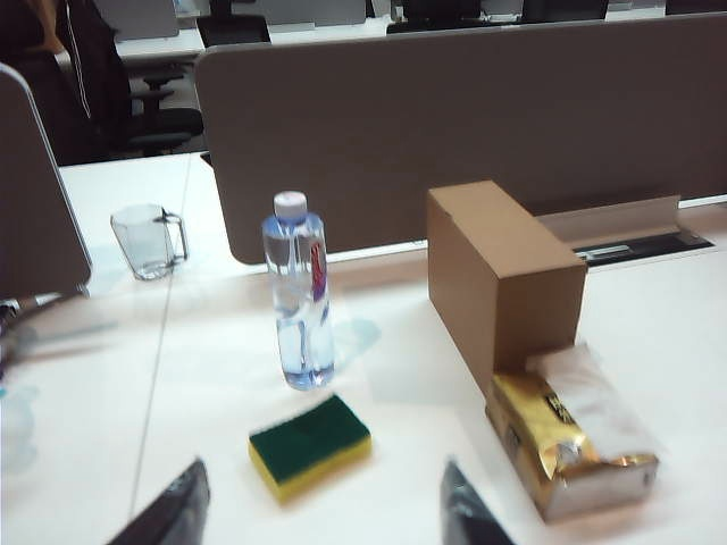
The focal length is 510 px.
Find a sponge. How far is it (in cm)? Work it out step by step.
Pixel: (311, 446)
Edge pixels: (259, 472), (358, 417)
Apparent size = sqrt((358 - 259)**2 + (472 - 417)**2) = 113 px
True size ~ 10.9 cm
Distance = focal length * true size / apparent size = 510 * 10.9 / 113 = 49.2 cm
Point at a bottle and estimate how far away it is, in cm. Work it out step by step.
Pixel: (299, 294)
Edge pixels: (273, 294), (327, 286)
Apparent size = sqrt((327 - 273)**2 + (294 - 286)**2) = 55 px
True size ~ 5.8 cm
Distance = focal length * true size / apparent size = 510 * 5.8 / 55 = 53.8 cm
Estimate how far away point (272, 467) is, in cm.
48.1
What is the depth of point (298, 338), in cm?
57.8
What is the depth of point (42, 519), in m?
0.47
